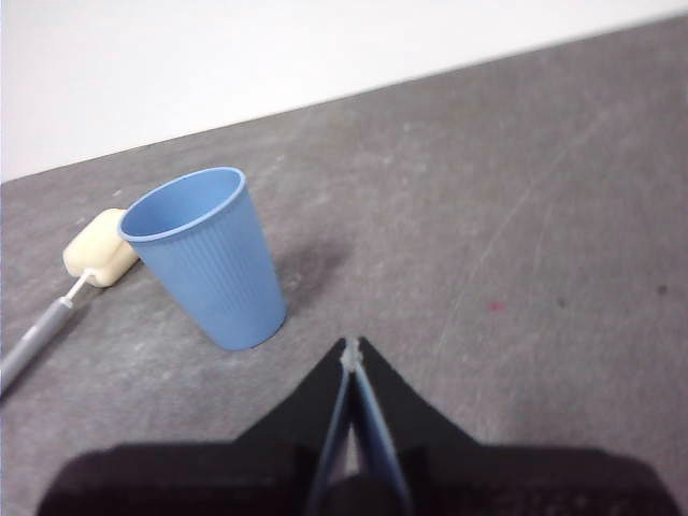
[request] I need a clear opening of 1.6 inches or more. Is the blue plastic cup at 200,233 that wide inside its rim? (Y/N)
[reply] Y
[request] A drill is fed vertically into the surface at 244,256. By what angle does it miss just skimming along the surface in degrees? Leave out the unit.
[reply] 7
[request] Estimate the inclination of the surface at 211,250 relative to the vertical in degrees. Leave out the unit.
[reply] 6
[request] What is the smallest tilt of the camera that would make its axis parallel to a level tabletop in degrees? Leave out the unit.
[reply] 33
